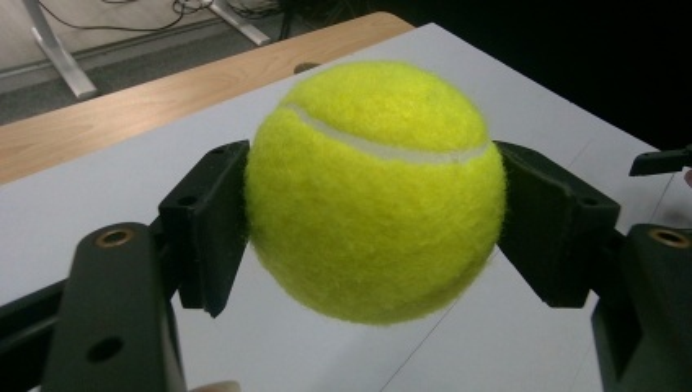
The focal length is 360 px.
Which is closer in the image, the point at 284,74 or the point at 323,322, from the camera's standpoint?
the point at 323,322

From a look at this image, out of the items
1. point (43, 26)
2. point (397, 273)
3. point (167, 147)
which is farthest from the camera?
point (43, 26)

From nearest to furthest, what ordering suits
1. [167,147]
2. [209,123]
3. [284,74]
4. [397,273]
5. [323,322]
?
[397,273]
[323,322]
[167,147]
[209,123]
[284,74]

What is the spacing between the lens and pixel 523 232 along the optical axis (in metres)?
0.094

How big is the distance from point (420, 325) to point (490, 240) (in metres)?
0.186

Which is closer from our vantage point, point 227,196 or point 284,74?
point 227,196

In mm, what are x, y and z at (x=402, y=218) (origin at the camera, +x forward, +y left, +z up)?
(76, -12, -5)

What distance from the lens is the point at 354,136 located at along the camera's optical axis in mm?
79

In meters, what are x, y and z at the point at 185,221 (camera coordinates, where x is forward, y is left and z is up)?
(0.074, 0.033, -0.005)

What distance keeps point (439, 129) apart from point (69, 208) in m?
0.303

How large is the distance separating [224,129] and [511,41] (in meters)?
1.108

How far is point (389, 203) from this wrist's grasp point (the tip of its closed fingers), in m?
0.033

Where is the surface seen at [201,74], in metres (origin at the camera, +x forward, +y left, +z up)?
(0.437, 0.179, 0.151)

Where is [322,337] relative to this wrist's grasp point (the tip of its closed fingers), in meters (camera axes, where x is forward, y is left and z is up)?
(0.131, 0.021, -0.100)

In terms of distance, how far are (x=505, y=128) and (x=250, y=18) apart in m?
1.857

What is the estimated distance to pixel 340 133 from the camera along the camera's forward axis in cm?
7.9

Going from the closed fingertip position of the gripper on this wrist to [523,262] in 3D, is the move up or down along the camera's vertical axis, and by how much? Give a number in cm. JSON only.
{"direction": "down", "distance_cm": 2.2}

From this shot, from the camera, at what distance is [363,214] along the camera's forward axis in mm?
77

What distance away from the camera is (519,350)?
258 mm

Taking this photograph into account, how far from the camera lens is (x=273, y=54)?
49.0 cm

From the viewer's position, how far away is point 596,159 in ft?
1.392

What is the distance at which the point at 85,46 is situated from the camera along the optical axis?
1.526 m

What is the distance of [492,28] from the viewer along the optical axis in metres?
1.185

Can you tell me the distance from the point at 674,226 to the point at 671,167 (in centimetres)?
8.2

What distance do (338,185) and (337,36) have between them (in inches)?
20.90

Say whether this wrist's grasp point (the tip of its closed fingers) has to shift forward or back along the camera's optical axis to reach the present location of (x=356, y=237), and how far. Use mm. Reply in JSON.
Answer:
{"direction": "back", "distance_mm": 29}

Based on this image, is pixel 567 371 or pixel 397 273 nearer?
pixel 397 273
